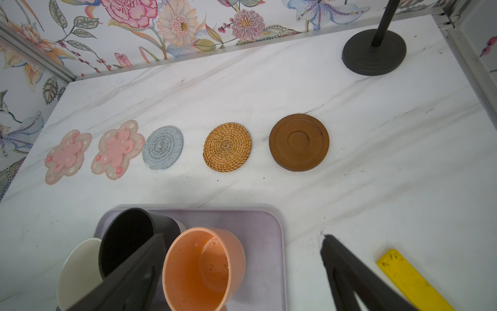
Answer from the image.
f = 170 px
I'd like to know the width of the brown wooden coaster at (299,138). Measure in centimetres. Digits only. 10.8
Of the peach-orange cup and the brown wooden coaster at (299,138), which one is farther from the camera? brown wooden coaster
